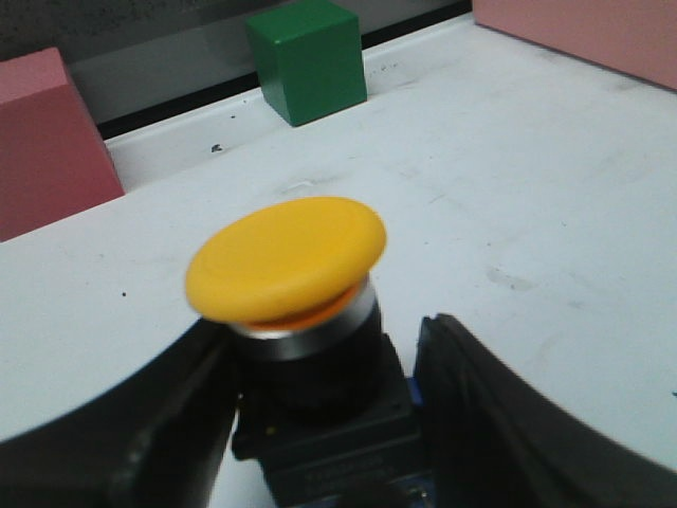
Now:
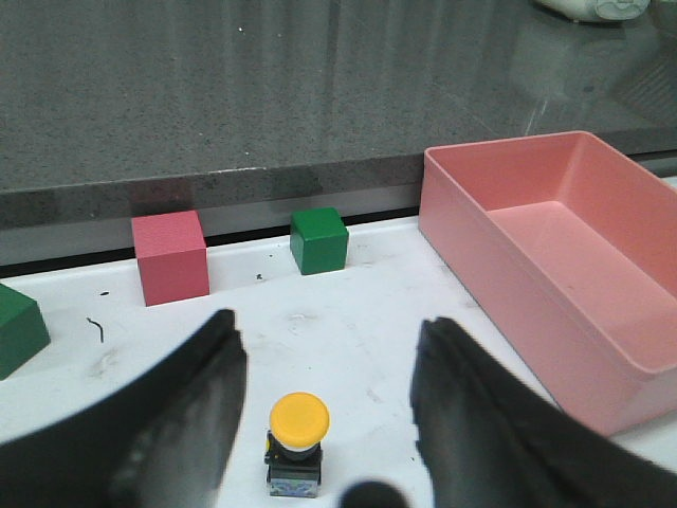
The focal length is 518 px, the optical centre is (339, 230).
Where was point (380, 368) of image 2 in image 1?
[497, 226]
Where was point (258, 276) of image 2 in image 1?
[214, 148]
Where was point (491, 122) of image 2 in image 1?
out of view
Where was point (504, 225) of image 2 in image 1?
out of view
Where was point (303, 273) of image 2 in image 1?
[294, 124]
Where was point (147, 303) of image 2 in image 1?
[0, 231]
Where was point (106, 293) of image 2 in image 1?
out of view
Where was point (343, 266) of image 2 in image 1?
[364, 97]
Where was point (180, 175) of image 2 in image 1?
out of view
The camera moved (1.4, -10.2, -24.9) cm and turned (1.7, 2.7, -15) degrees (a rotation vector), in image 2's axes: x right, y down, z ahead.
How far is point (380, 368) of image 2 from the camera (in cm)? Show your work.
Match in image 1: (497, 226)
Lens distortion: small
Without the rotation = (497, 226) rotated by (-1.7, -2.7, 15) degrees = (465, 279)
Parallax in y = 279 − 368 = -89 px
Pixels from centre = 279 − 230 = 49 px
Depth = (focal length × move down − pixels from centre × move ahead) ÷ parallax = (518 × (-10.2) − 49 × (-24.9)) ÷ (-89) = (-5283.6 − (-1220.1)) ÷ (-89) = -4063.5 ÷ (-89) = 45.7 cm
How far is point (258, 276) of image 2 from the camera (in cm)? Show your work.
Match in image 1: (214, 148)
Lens distortion: small
Without the rotation = (214, 148) rotated by (-1.7, -2.7, 15) degrees = (213, 130)
Parallax in y = 130 − 276 = -146 px
Pixels from centre = 130 − 230 = -100 px
Depth = (focal length × move down − pixels from centre × move ahead) ÷ parallax = (518 × (-10.2) − (-100) × (-24.9)) ÷ (-146) = (-5283.6 − 2490) ÷ (-146) = -7773.6 ÷ (-146) = 53.2 cm
